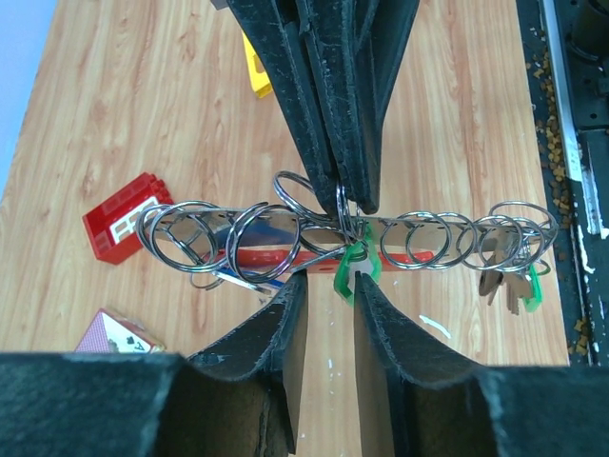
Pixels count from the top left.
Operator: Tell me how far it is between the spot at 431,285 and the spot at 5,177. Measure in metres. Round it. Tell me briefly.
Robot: Measured point to point, the spot at 431,285 and the spot at 5,177 are 0.62 metres apart.
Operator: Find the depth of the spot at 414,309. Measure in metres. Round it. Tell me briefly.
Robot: The camera is separated from the spot at 414,309 by 0.39 metres.
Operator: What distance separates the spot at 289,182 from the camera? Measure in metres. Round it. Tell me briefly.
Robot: The distance from the camera to the spot at 289,182 is 0.47 metres.
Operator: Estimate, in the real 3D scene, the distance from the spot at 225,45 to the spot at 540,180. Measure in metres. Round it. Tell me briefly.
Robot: Measured point to point, the spot at 225,45 and the spot at 540,180 are 0.44 metres apart.
